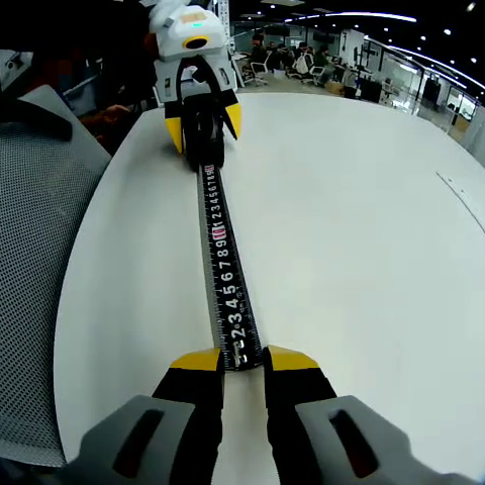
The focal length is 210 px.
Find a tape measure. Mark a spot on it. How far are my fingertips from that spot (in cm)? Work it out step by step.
Where the fingertips would meet: pixel (244, 346), depth: about 12.5 cm
Tape measure: pixel (235, 337), depth: about 11.7 cm
Forward = object depth - fingertip depth = 11.7 - 12.5 = -0.8 cm
Right of the fingertips: about -0.6 cm
Down from the fingertips: about -1.0 cm
Total distance = sqrt(forward^2 + right^2 + down^2) = sqrt((-0.8)^2 + (-0.6)^2 + (-1.0)^2) = 1.4 cm
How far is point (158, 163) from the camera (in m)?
0.268
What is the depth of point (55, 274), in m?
0.175
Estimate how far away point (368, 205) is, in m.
0.201
